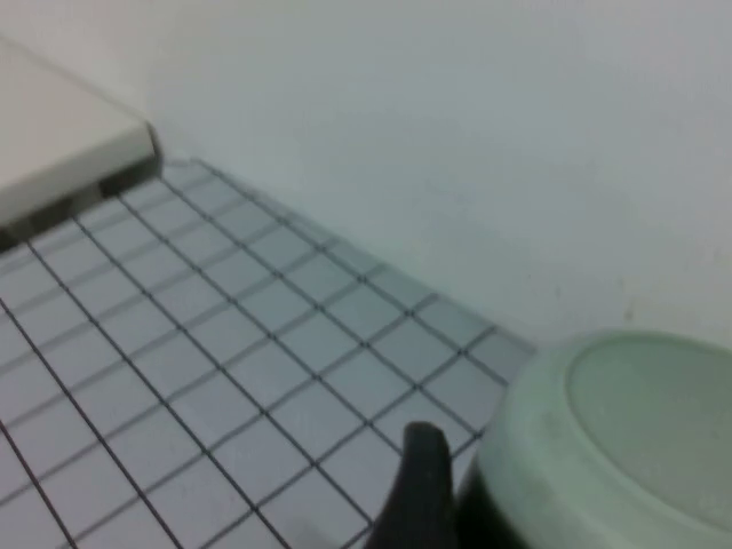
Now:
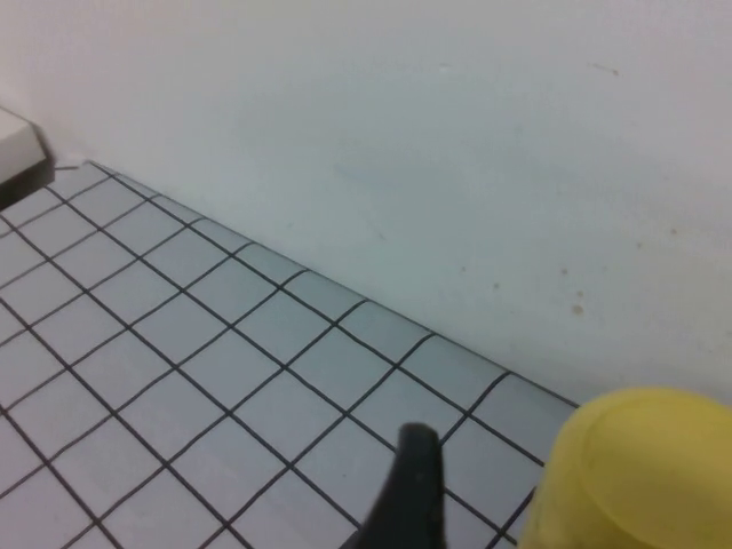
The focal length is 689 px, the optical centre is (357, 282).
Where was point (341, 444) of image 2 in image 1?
[413, 411]
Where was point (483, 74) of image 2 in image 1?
[561, 109]
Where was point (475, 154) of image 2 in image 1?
[548, 174]
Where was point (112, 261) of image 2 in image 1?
[218, 246]
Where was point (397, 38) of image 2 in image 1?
[491, 75]
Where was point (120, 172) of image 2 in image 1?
[224, 171]
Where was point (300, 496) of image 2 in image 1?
[378, 450]
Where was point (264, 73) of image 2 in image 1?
[371, 95]
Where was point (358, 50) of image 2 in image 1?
[456, 82]
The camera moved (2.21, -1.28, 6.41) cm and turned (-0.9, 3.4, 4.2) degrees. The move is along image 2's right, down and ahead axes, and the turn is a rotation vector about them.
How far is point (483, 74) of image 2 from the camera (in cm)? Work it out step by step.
Same point in image 1: (561, 109)
Lens distortion: small
With the camera's turn undone = (561, 109) rotated by (0.9, -3.4, -4.2) degrees = (505, 87)
Shift in x = 505 - 483 = 22 px
Pixels from centre = 505 - 357 = 148 px
Depth = (focal length * move right - pixels from centre * move ahead) / shift = (689 * 2.21 - 148 * 6.41) / 22 = (1522.69 - 948.68) / 22 = 574.01 / 22 = 26.1 cm
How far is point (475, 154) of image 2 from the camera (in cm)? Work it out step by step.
Same point in image 1: (548, 174)
Lens distortion: small
With the camera's turn undone = (548, 174) rotated by (0.9, -3.4, -4.2) degrees = (496, 152)
Shift in x = 496 - 475 = 21 px
Pixels from centre = 496 - 357 = 139 px
Depth = (focal length * move right - pixels from centre * move ahead) / shift = (689 * 2.21 - 139 * 6.41) / 21 = (1522.69 - 890.99) / 21 = 631.7 / 21 = 30.1 cm
